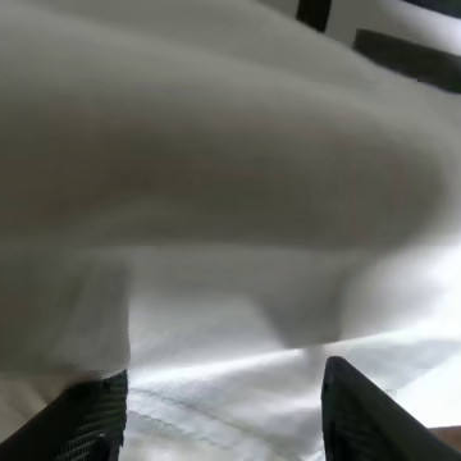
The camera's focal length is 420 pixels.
- in-hand camera vertical offset from the tool axis to the stitched hem seen at x=213, y=416: 2.2 cm down
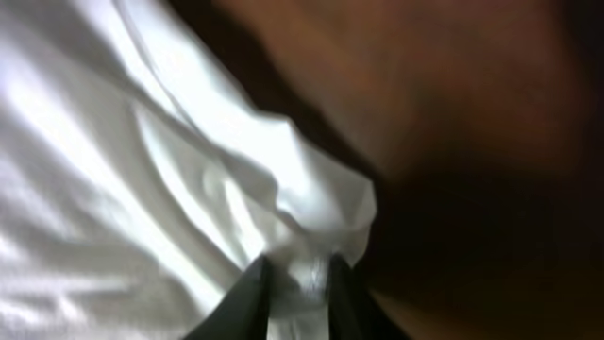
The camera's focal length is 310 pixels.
- in-hand camera vertical offset from the tool axis to the clothes seen at x=142, y=189: 1.5 cm up
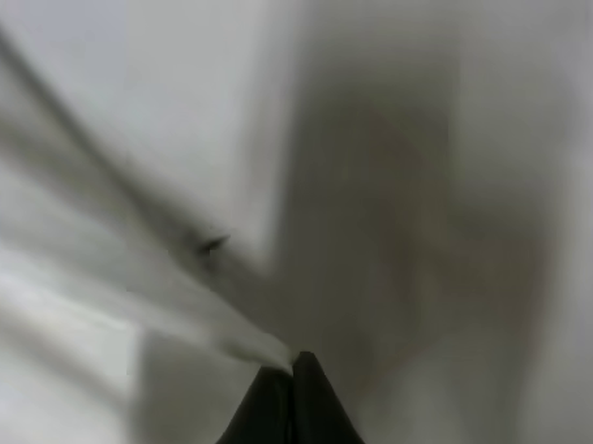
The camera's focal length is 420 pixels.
- in-hand camera vertical offset from the tool axis to the white cloth seen at x=137, y=281: 1.4 cm up
